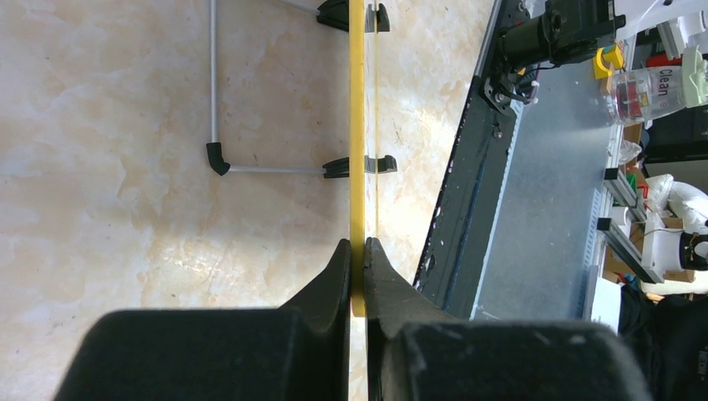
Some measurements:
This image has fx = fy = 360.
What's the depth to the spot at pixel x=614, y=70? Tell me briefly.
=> Maybe 86.9 centimeters.
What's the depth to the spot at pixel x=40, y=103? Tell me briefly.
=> Maybe 21.4 centimeters.
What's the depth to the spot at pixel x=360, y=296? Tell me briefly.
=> Maybe 8.8 centimeters.
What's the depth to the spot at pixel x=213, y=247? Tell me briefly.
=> Maybe 27.8 centimeters.
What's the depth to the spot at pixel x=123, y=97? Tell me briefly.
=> Maybe 24.1 centimeters.
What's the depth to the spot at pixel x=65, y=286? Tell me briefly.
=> Maybe 22.1 centimeters.
